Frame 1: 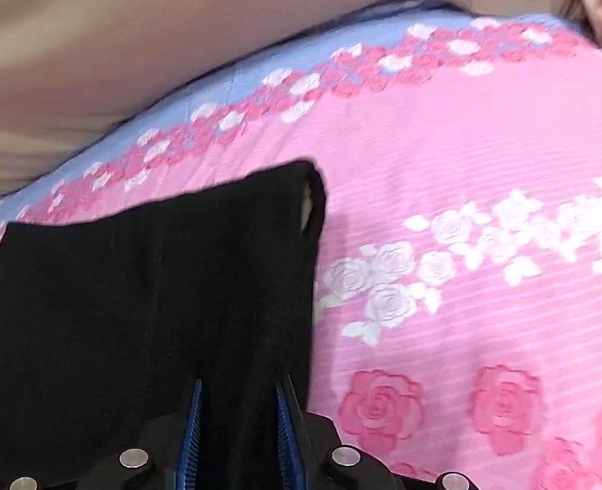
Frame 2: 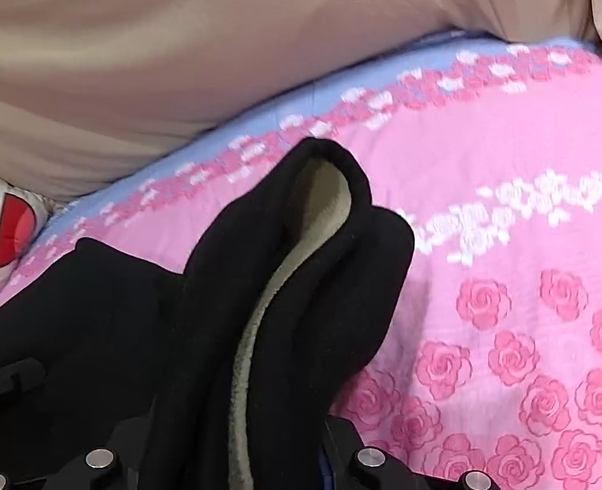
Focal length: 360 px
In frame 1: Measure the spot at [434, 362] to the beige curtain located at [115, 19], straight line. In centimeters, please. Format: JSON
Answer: {"estimate_cm": 49.4}
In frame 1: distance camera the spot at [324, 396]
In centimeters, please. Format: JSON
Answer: {"estimate_cm": 16.6}
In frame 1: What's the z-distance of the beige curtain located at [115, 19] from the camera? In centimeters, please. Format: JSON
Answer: {"estimate_cm": 35.7}
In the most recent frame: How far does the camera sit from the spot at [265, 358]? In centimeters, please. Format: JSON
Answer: {"estimate_cm": 8.2}
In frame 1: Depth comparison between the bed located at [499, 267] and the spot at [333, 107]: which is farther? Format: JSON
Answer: {"estimate": "spot at [333, 107]"}
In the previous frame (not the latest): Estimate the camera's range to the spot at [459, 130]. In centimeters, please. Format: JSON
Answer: {"estimate_cm": 26.0}
